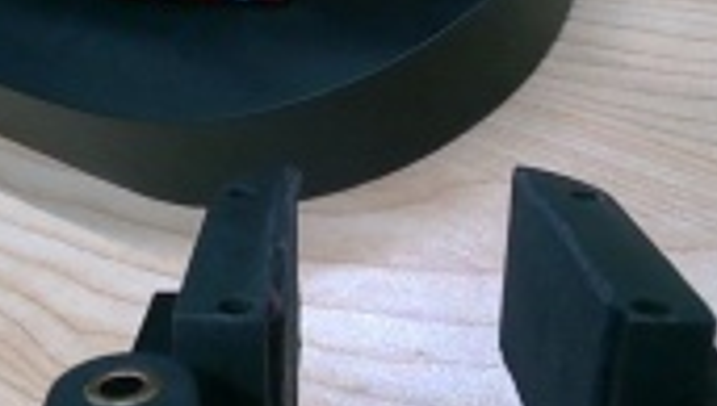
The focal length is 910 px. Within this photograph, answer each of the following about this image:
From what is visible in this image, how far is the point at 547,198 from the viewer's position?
0.316 ft

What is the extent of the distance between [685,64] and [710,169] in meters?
0.03

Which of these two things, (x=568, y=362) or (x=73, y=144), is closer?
(x=568, y=362)

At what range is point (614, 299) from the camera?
0.08m

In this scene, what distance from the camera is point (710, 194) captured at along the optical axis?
182 millimetres

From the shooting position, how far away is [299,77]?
23.1 cm

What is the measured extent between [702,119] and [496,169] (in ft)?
0.14

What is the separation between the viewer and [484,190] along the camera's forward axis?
0.644 ft

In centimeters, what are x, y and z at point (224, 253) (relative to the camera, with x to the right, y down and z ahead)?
(-1.3, 0.5, 8.6)

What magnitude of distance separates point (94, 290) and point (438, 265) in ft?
0.26

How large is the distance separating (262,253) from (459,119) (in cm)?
12.3

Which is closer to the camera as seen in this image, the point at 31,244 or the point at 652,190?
the point at 652,190

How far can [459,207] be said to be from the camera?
19.5cm

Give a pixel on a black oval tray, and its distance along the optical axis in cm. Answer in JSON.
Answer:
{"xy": [366, 123], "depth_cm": 19.1}

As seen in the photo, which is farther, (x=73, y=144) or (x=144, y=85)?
(x=144, y=85)

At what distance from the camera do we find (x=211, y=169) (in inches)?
7.84

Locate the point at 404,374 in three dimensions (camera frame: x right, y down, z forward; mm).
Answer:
(9, 33, 173)

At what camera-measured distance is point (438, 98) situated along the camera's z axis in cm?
19.4
